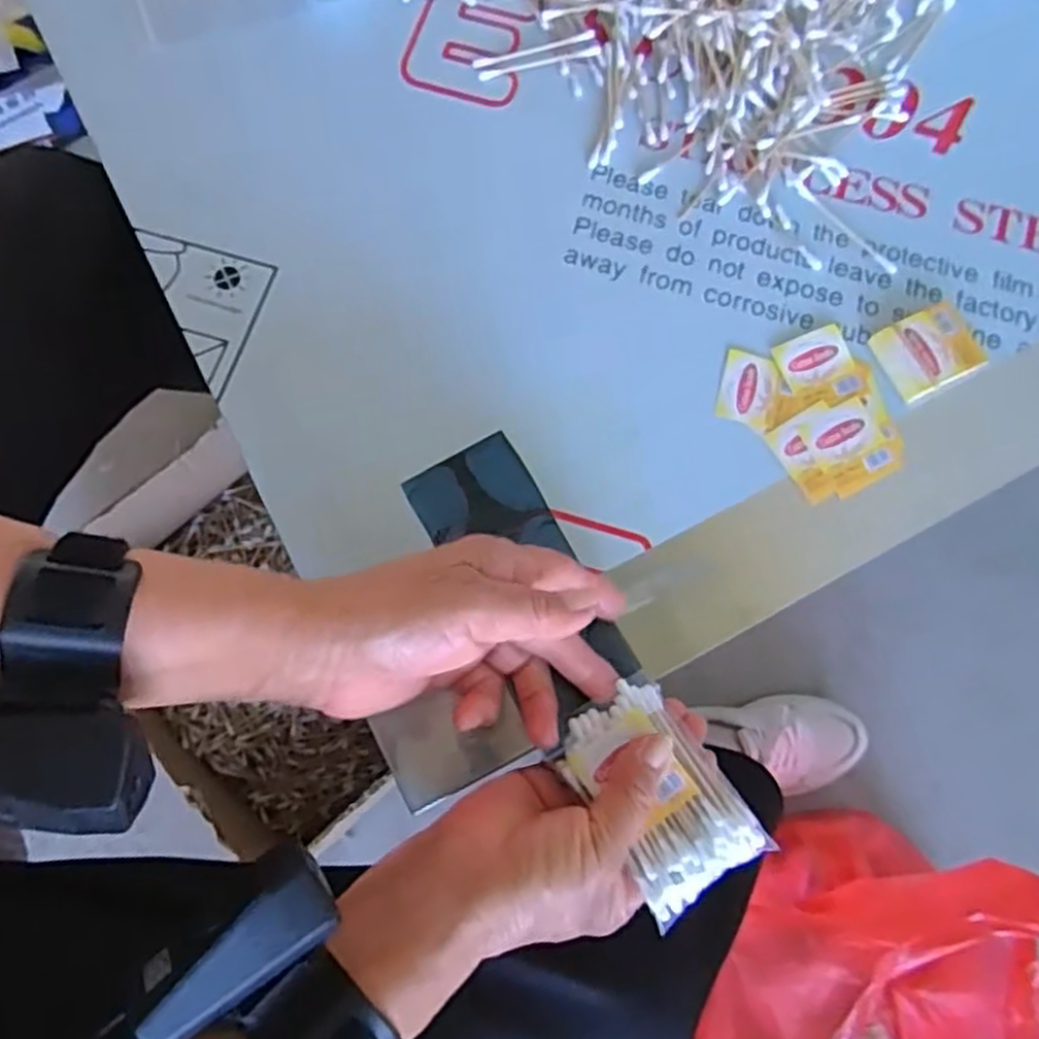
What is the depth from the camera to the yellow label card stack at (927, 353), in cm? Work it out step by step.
Opposite edges: (884, 373), (969, 328)
Real size across the view ≈ 5.2 cm
Apparent size = sqrt((969 - 884)^2 + (373 - 328)^2) = 96 px
Focal length ≈ 790 px
Depth = focal length * real size / apparent size = 790 * 5.2 / 96 = 42.8 cm
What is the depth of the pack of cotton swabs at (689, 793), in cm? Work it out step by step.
Opposite edges: (589, 709), (715, 883)
Real size across the view ≈ 9.4 cm
Apparent size = sqrt((715 - 589)^2 + (883 - 709)^2) = 215 px
Depth = focal length * real size / apparent size = 790 * 9.4 / 215 = 34.5 cm
